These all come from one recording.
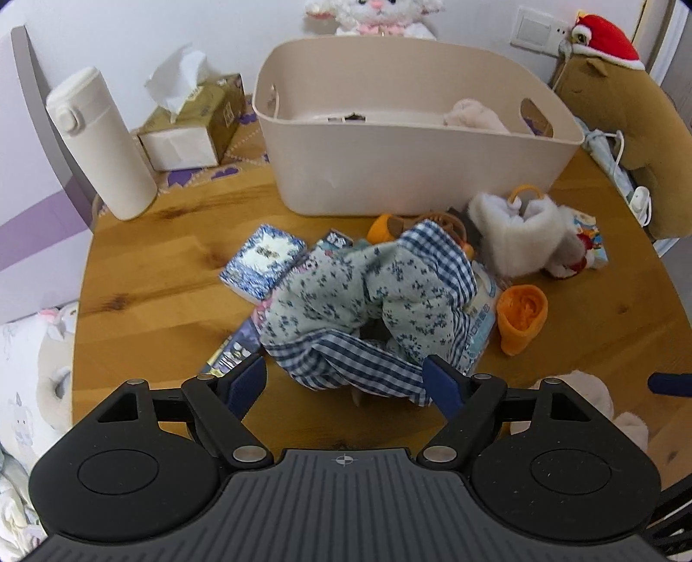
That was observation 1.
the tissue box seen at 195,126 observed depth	28.9cm
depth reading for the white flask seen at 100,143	21.5cm
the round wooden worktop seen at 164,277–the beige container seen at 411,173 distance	24.1cm
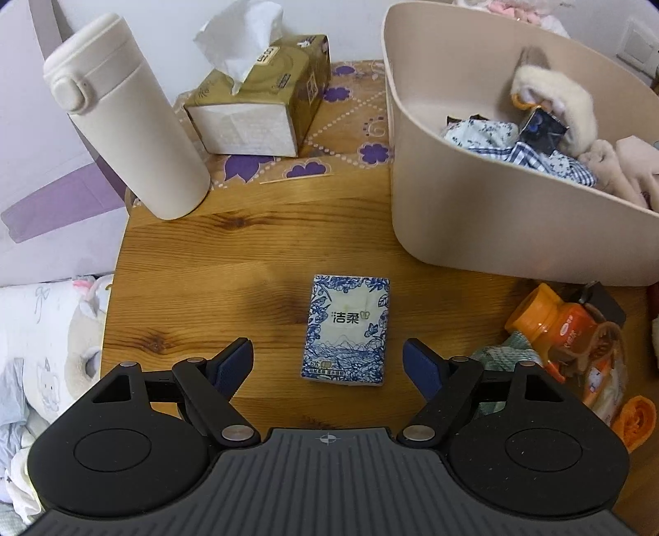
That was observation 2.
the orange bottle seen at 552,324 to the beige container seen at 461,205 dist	9.8cm
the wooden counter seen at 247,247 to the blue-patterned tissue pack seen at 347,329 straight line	10.3cm
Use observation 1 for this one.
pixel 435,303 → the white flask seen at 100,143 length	31.7cm
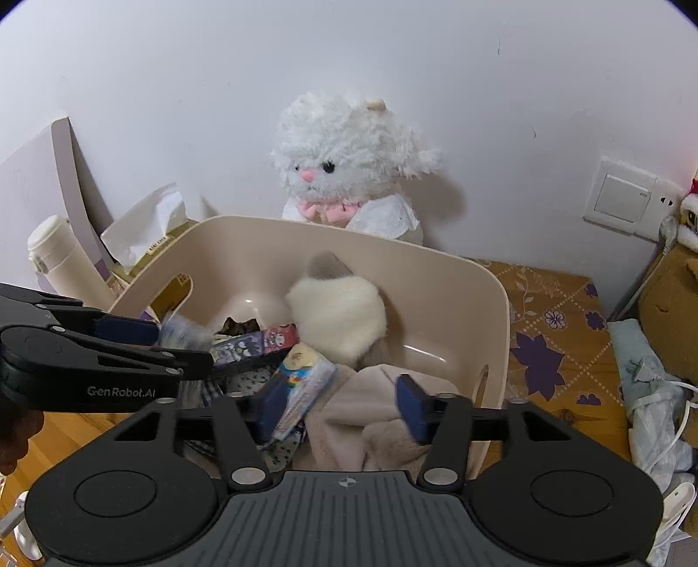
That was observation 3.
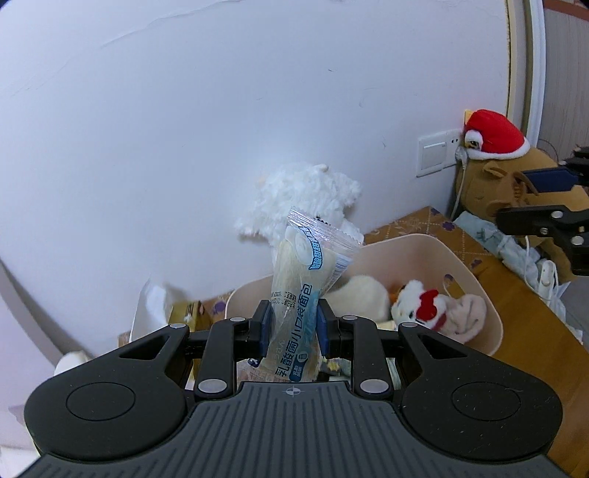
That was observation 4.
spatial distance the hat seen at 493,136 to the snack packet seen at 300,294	55.1cm
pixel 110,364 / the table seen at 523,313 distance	53.6cm
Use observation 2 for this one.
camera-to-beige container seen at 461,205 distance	12.4cm
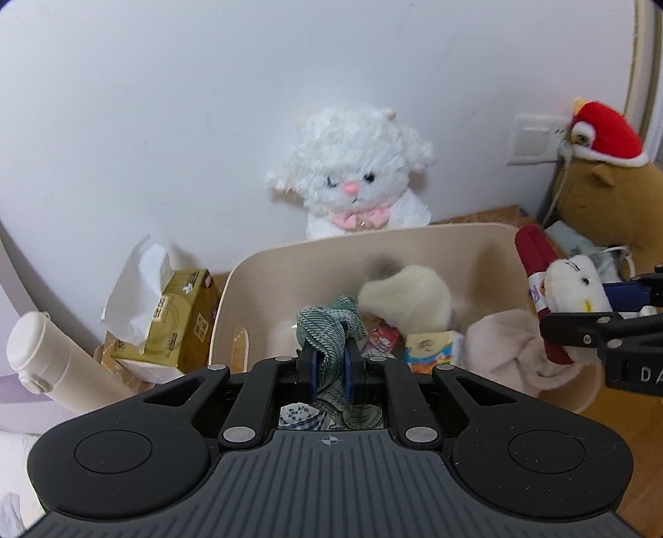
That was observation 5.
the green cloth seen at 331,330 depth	13.3cm
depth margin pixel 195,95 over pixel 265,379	17.9cm
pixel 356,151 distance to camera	25.7cm
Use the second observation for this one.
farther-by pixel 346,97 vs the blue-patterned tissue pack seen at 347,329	11.9cm
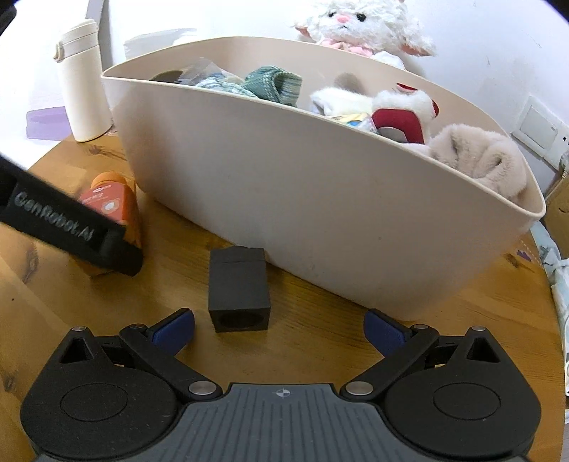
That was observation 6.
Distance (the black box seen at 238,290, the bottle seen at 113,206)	11.0cm
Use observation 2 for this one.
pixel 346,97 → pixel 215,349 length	27.3cm
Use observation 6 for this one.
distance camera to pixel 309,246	14.5cm
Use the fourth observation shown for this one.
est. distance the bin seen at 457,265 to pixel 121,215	46.9cm
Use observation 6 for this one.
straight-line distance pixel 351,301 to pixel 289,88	14.2cm
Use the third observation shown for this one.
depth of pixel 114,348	13.1cm
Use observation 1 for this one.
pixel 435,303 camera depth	16.9cm
